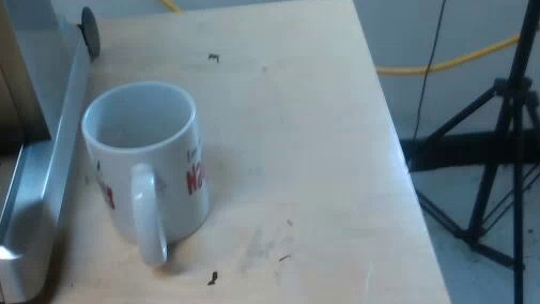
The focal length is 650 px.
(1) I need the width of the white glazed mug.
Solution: 7.6 cm
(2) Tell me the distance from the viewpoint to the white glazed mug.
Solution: 44.1 cm
